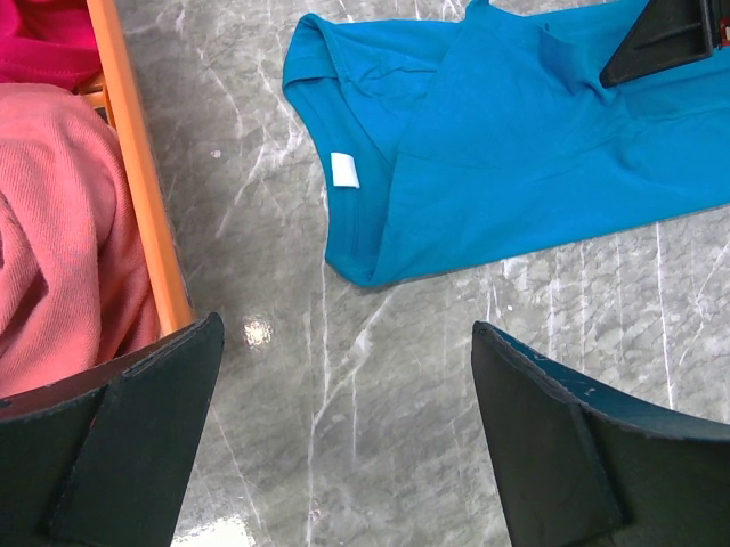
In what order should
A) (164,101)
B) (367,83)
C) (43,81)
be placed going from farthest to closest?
(367,83) → (164,101) → (43,81)

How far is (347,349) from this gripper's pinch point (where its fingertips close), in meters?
0.18

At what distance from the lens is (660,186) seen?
393 mm

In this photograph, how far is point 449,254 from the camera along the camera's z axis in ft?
1.10

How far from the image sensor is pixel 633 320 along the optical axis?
1.207 feet

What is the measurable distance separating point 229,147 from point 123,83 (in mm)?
181

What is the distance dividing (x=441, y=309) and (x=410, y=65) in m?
0.20

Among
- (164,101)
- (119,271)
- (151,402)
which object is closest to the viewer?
(151,402)

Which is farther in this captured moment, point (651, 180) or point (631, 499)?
point (651, 180)

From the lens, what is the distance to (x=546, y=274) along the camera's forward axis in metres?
0.36

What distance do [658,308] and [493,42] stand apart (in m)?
0.27

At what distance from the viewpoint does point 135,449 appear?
0.306ft

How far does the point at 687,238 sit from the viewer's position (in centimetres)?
39.5

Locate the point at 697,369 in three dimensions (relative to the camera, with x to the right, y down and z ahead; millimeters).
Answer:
(279, 78, 368)

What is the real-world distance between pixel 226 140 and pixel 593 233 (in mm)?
307

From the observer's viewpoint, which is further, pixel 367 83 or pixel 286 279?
pixel 367 83

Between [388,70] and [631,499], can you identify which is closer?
[631,499]

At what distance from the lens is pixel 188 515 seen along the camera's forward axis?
28.2 centimetres

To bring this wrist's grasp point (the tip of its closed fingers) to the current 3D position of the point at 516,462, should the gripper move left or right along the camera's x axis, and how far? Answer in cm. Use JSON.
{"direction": "right", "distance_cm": 4.2}

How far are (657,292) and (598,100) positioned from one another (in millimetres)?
178

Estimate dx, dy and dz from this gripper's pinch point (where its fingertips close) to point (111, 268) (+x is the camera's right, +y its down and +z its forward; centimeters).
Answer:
(-8.3, -2.1, 0.6)

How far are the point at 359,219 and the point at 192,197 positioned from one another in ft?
0.41

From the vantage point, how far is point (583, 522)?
73 mm

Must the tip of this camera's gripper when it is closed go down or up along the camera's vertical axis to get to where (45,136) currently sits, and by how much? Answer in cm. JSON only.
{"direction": "up", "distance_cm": 6.5}

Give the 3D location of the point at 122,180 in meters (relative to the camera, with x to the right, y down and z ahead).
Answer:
(-0.085, -0.034, 0.157)

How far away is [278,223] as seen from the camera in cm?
33.4

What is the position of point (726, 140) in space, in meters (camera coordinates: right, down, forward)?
(0.344, -0.129, 0.419)
